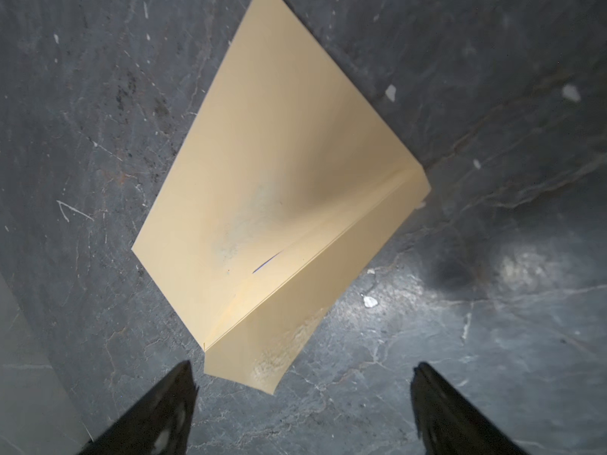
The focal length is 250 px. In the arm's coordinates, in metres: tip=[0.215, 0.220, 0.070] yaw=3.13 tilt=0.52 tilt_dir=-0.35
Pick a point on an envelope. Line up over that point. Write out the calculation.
Envelope: at (293, 185)
Going straight down, the gripper lands at: (351, 293)
Error right in the picture ≈ -0.036 m
Error up in the picture ≈ 0.055 m
Picture right, in the arm's axes = (cos(yaw), sin(yaw)) = (cos(3.13), sin(3.13)) = (-1.000, 0.012)
Picture up, in the arm's axes = (-sin(yaw), cos(yaw)) = (-0.012, -1.000)
Move = error right × picture right + error up × picture up = -0.036 × (-1.000, 0.012) + 0.055 × (-0.012, -1.000) = (0.035, -0.055) m
Goal = tip + move = (0.215, 0.220) + (0.035, -0.055) = (0.250, 0.165) m
Distance to move = √(0.035² + (-0.055)²) = 0.065 m
Already lined up (within 0.02 m)? 0.065 ≥ 0.02, so no
